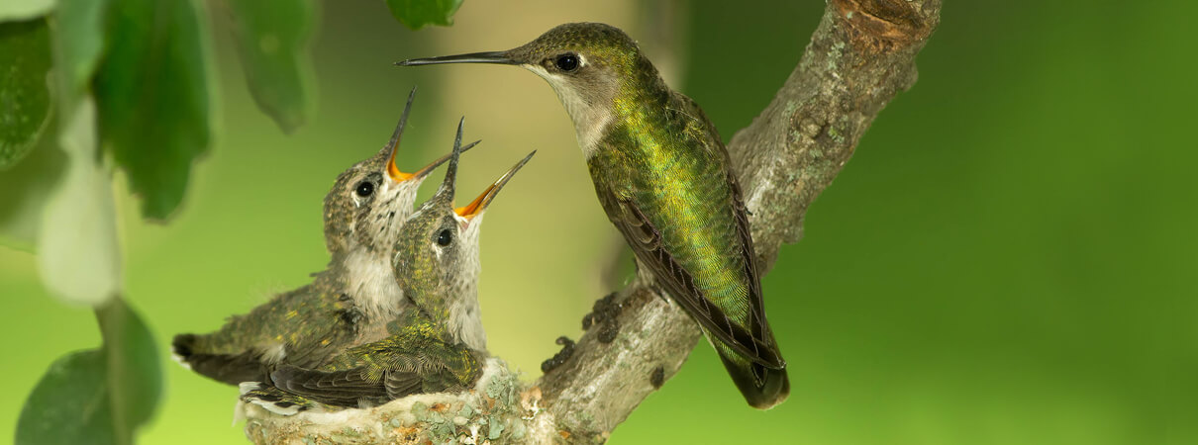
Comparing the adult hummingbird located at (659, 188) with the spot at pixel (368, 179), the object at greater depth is the spot at pixel (368, 179).
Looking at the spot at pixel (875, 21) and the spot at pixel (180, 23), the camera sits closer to the spot at pixel (180, 23).
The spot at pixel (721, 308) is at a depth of 18.7 centimeters.
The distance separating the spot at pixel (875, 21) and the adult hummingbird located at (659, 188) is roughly 4.1 centimeters.
